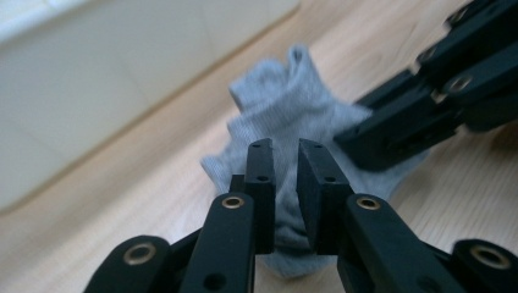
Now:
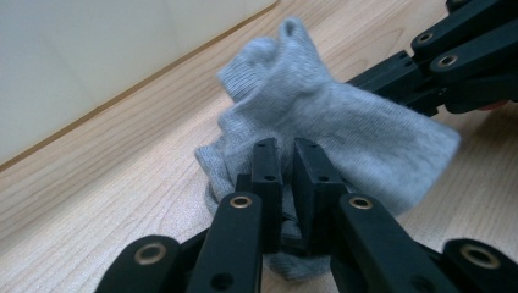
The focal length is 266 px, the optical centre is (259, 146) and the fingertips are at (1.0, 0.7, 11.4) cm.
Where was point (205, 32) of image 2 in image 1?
[236, 40]
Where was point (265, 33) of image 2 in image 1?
[286, 40]
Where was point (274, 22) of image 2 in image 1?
[294, 28]
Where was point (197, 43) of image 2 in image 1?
[229, 50]
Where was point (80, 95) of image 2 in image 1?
[138, 98]
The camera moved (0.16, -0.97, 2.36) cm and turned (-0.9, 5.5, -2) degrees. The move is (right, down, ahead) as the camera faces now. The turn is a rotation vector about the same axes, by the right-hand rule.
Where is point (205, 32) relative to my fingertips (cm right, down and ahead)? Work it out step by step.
In image 1: (236, 40)
Lens distortion: small
Without the rotation = (236, 40) rotated by (0.9, -5.5, 2) degrees = (214, 33)
Shift in x = 214 − 205 = 9 px, too small to triangulate
Depth by eye ≈ 17.0 cm
Right of the camera = (x − centre x) × depth ÷ focal length = (205 − 259) × 17.0 ÷ 266 = -3.5 cm
Down from the camera = (y − centre y) × depth ÷ focal length = (32 − 146) × 17.0 ÷ 266 = -7.3 cm
From the fingertips = (right, down, depth) − fingertips = (-3.5, -7.3, 17.0) − (1.0, 0.7, 11.4) = (-4.5, -8.0, 5.6) cm
Between the fingers? no
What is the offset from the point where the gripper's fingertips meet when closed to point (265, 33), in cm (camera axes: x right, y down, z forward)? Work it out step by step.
In image 1: (286, 40)
Lens distortion: small
Without the rotation = (286, 40) rotated by (0.9, -5.5, 2) degrees = (264, 36)
Shift in y = 36 − 33 = 3 px, too small to triangulate
Depth by eye ≈ 19.0 cm
Right of the camera = (x − centre x) × depth ÷ focal length = (265 − 259) × 19.0 ÷ 266 = 0.4 cm
Down from the camera = (y − centre y) × depth ÷ focal length = (33 − 146) × 19.0 ÷ 266 = -8.1 cm
From the fingertips = (right, down, depth) − fingertips = (0.4, -8.1, 19.0) − (1.0, 0.7, 11.4) = (-0.6, -8.8, 7.6) cm
Between the fingers? no
